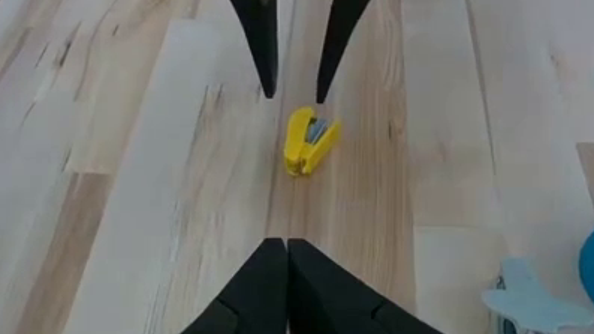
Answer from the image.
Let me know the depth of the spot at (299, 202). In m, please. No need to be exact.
Approximately 0.27 meters.
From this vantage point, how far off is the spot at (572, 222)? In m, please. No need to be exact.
It's roughly 0.26 meters from the lens.
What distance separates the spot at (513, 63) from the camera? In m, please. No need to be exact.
0.32 meters, roughly.
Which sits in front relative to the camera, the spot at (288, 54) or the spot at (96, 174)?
The spot at (96, 174) is closest.
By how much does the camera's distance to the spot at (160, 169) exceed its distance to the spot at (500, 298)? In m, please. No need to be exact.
It's 0.09 meters deeper.
